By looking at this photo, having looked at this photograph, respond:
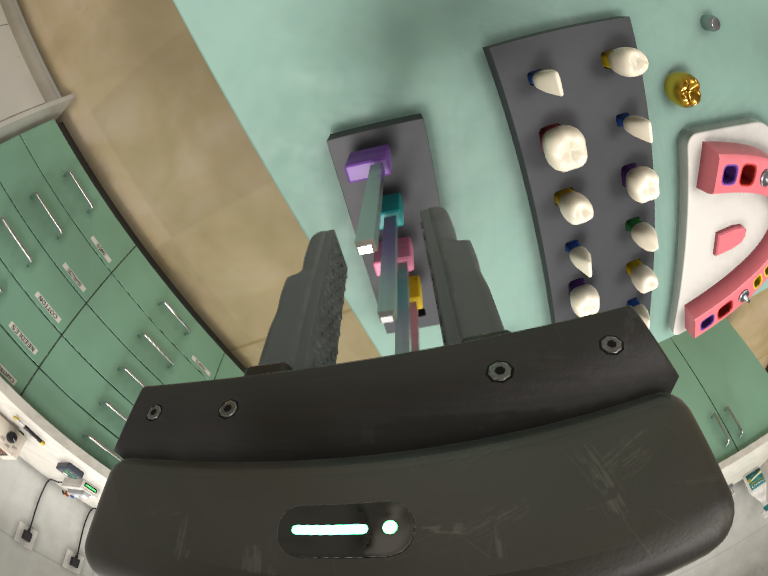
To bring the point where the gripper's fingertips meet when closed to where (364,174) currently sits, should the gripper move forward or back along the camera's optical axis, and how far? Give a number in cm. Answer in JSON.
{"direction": "forward", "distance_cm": 8.0}

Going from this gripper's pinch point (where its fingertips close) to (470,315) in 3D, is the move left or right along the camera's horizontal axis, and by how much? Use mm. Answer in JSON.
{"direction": "right", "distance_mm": 22}

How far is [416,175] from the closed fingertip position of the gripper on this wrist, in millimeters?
132

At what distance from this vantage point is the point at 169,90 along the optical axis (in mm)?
948

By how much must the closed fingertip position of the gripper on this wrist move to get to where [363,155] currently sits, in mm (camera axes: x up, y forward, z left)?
(68, 86, 13)

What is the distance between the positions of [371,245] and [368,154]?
114 mm

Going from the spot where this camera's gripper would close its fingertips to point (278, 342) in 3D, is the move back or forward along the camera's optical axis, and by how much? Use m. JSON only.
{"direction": "back", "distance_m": 0.054}

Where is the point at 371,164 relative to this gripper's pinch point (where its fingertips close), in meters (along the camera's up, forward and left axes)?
(0.058, 0.076, 0.007)

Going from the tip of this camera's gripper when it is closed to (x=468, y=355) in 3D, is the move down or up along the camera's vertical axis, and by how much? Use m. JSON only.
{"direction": "down", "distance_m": 0.031}

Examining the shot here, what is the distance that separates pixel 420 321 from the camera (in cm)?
34.9

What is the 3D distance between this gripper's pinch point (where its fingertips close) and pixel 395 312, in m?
0.038

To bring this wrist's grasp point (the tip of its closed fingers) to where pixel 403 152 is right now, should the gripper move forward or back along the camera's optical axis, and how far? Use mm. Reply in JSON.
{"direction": "forward", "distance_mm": 103}

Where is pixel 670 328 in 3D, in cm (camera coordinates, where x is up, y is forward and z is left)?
(-5.2, 38.1, -36.8)

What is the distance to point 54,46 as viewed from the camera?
76.7cm

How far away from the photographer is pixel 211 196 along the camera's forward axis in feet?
3.878

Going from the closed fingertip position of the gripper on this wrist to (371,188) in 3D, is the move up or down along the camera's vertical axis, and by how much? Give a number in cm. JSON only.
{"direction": "up", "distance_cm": 3.3}

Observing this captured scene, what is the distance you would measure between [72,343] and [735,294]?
4.648 feet

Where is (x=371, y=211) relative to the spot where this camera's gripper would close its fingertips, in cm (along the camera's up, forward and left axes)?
(1.6, 1.8, 0.5)

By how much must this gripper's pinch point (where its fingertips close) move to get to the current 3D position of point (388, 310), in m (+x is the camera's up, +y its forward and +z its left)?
(-0.030, 0.020, -0.003)
